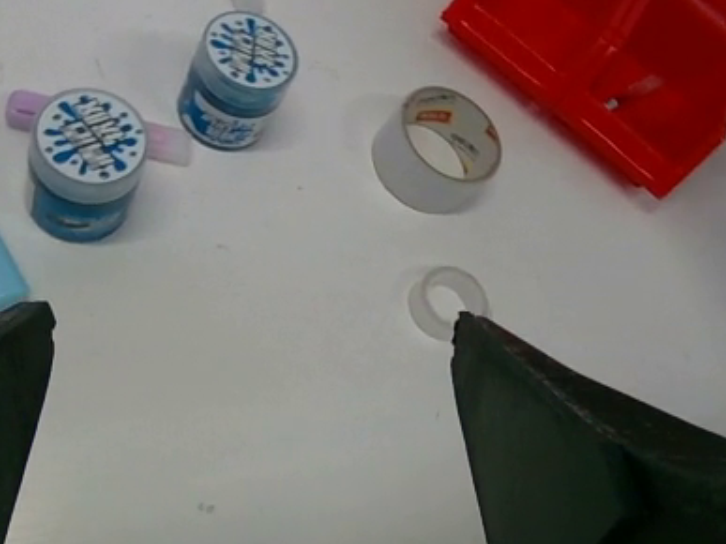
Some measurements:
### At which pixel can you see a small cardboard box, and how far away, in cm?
Not in view

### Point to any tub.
(87, 162)

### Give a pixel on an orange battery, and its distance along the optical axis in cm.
Can't see any orange battery

